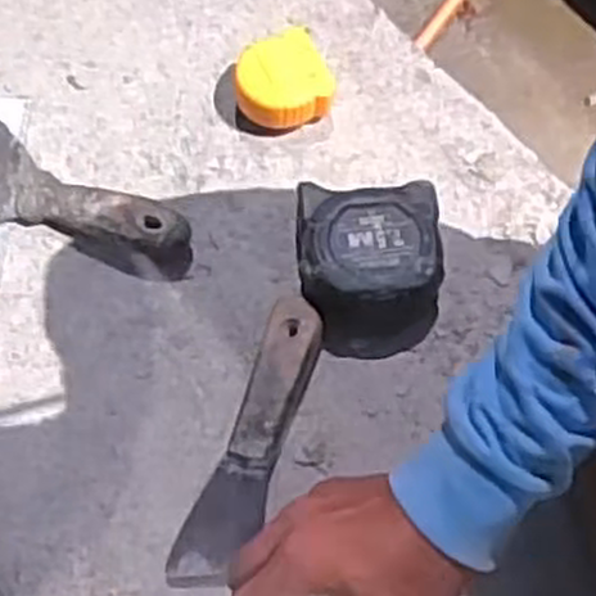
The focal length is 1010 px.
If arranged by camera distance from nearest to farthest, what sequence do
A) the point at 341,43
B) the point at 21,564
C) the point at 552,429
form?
the point at 552,429
the point at 21,564
the point at 341,43

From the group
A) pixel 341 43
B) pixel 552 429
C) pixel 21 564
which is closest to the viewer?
pixel 552 429

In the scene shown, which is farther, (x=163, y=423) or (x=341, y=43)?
(x=341, y=43)

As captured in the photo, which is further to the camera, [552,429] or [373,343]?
[373,343]

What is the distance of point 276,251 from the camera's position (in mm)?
639

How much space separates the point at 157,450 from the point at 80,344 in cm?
8.3

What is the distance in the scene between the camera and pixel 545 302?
427mm

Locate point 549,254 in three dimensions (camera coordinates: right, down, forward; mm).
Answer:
(110, -18, 446)

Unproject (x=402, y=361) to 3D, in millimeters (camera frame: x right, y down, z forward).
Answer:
(63, 39, 614)

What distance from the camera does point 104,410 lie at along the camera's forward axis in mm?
601

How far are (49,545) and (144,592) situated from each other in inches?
2.42

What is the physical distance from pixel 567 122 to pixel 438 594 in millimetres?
1165

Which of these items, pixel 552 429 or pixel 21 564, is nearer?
pixel 552 429

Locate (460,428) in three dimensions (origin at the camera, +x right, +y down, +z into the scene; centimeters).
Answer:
(7.3, 5.9, 45.2)

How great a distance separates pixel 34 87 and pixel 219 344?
22.1 centimetres

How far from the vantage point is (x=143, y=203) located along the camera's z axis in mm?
623

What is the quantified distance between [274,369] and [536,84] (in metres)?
1.049

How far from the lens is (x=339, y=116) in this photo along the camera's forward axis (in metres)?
0.673

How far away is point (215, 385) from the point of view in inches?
23.90

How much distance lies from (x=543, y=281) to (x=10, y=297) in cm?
34.5

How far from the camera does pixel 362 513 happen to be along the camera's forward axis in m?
0.463

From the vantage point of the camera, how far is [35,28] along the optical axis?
2.291ft

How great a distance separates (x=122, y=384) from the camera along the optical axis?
0.607m
